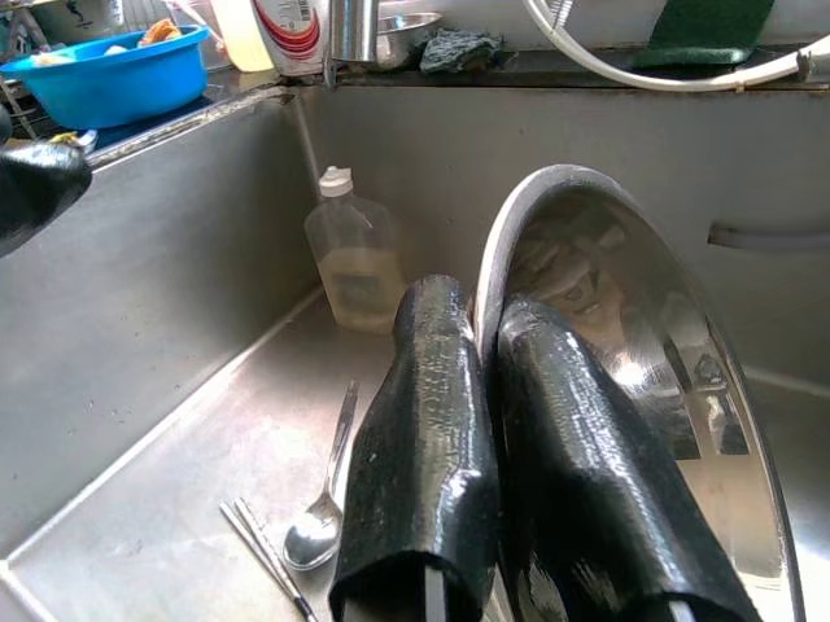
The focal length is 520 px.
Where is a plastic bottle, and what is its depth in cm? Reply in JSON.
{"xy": [350, 230], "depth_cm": 46.9}
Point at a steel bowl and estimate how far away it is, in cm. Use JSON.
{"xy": [405, 35], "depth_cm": 41.5}
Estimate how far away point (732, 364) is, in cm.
18.7
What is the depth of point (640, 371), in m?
0.188
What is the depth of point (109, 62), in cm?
38.8
